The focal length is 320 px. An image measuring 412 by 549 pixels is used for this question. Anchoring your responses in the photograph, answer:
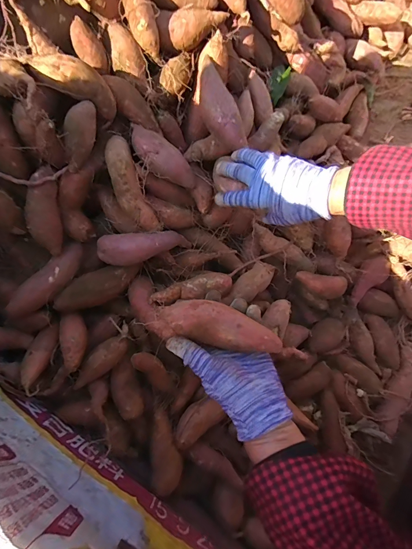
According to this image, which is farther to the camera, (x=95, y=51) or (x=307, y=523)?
(x=95, y=51)

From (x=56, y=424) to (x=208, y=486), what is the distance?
0.759ft

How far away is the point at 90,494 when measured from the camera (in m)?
0.357

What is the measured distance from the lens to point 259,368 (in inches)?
14.09

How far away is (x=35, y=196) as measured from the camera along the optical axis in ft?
1.355

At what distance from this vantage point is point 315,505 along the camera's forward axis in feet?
0.873

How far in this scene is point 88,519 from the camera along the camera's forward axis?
323mm

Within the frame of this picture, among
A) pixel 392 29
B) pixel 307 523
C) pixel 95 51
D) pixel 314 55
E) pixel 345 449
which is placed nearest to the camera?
pixel 307 523

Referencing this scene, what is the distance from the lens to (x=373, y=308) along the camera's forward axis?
547mm

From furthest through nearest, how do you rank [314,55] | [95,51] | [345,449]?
[314,55] → [345,449] → [95,51]

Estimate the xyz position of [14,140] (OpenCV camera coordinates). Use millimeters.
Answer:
(-239, -168, 405)

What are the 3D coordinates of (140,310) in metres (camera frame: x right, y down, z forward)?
(-0.093, 0.051, 0.459)

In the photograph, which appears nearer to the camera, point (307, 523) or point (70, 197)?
point (307, 523)

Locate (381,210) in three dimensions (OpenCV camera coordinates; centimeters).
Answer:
(18.8, -6.9, 34.7)

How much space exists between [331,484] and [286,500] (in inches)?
1.56

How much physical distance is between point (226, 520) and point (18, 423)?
12.39 inches

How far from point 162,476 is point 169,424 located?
64 mm

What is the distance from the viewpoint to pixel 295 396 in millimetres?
504

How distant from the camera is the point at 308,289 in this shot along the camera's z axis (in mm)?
537

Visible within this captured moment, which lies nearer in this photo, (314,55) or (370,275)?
(370,275)

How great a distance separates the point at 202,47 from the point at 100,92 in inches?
7.39

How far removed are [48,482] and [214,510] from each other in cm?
25.2

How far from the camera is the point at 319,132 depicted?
0.589 meters
